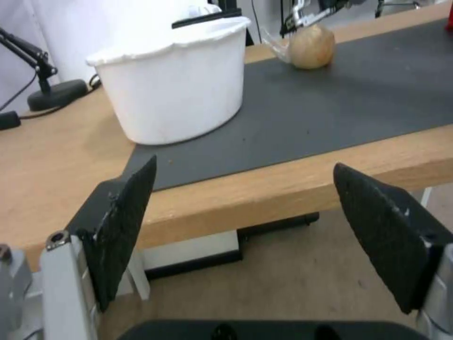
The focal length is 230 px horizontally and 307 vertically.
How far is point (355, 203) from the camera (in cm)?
10.4
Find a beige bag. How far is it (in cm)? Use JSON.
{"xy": [311, 46], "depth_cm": 42.9}
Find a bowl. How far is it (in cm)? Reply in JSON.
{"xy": [174, 85], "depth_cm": 26.5}
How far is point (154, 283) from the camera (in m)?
1.149
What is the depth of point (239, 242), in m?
1.174
